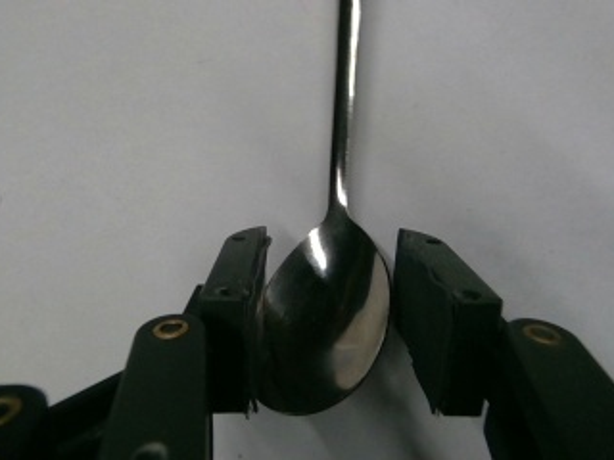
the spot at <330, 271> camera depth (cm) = 9
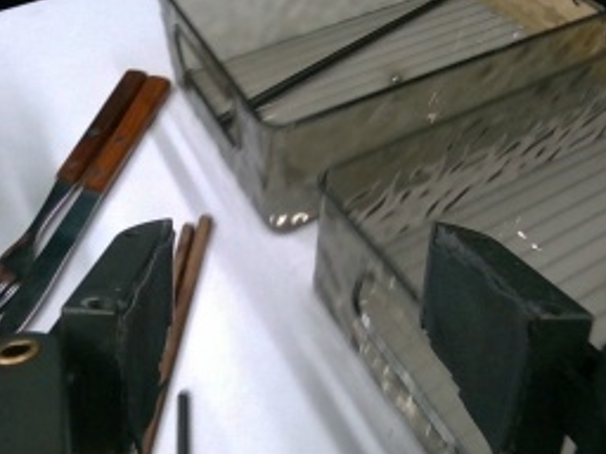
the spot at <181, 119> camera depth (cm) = 32
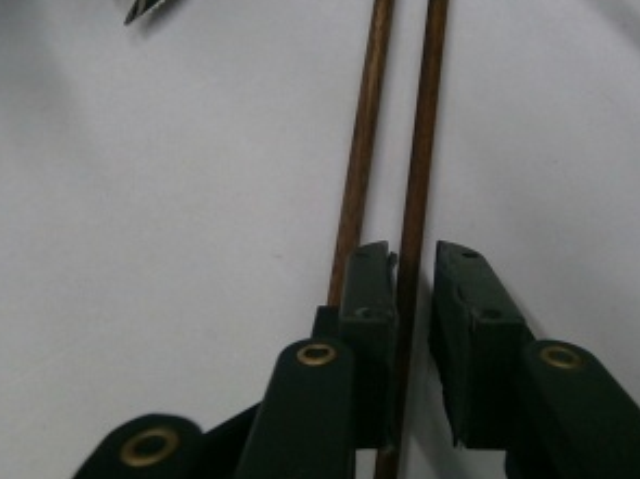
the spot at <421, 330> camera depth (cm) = 10
